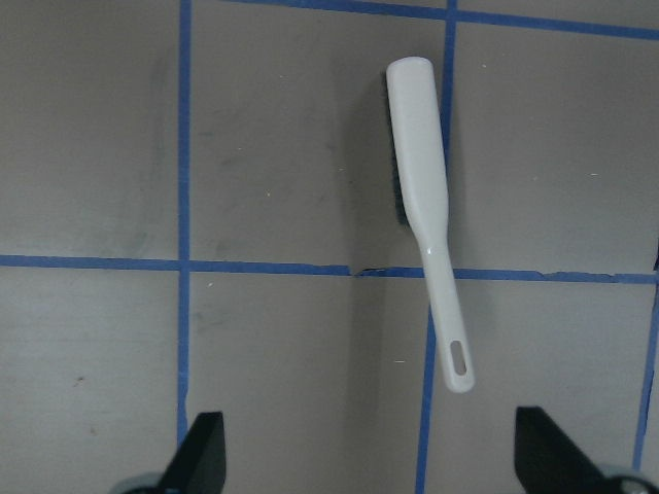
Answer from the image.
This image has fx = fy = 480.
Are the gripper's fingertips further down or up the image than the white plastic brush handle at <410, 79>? down
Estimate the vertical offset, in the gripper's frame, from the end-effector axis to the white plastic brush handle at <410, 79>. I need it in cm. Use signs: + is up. 17.4
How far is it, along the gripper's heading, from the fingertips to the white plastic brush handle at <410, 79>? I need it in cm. 24.7
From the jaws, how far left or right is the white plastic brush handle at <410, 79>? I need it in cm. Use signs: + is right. 5.2
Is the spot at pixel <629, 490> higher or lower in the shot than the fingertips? lower
